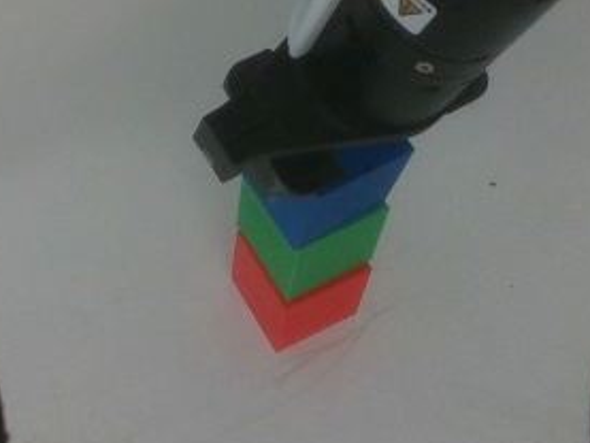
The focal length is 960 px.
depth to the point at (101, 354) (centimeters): 50.1
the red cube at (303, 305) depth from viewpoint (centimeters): 47.6
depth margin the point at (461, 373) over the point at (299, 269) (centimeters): 7.3
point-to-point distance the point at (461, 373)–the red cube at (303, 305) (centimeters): 9.9
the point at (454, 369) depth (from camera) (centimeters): 51.3
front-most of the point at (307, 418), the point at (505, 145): point at (307, 418)
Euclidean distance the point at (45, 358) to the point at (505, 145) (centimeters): 30.4
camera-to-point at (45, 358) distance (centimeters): 49.8
